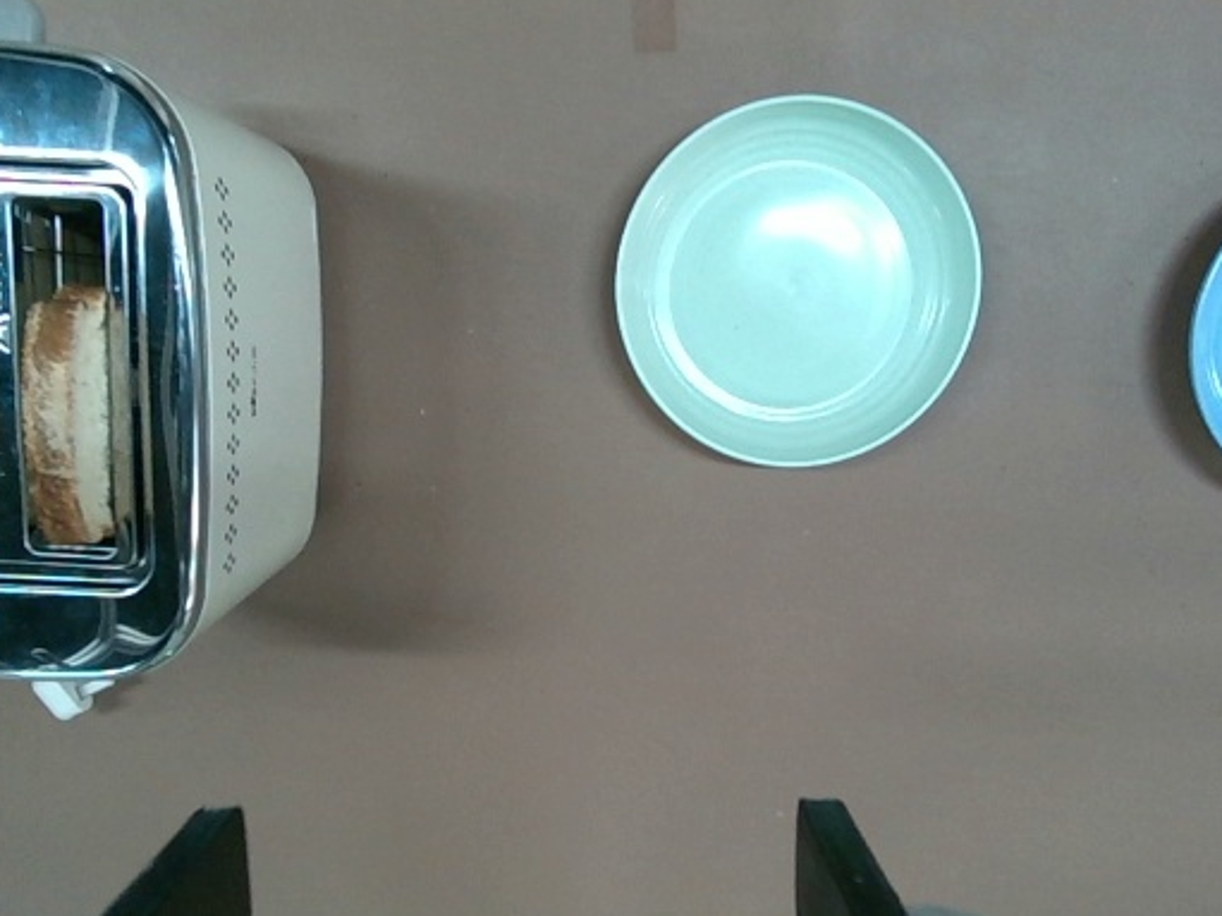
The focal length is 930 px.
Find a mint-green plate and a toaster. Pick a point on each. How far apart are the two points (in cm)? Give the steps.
Mint-green plate: pixel (799, 271), depth: about 51.7 cm
Toaster: pixel (1, 147), depth: about 34.0 cm
Gap in the image plane: about 33.6 cm
Depth gap = 51.7 - 34.0 = 17.7 cm
Total distance = sqrt(gap in the image plane^2 + depth gap^2) = sqrt(33.6^2 + 17.7^2) = 38.0 cm
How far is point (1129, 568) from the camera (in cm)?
55.2
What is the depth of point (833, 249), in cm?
51.5
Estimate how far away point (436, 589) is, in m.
0.557
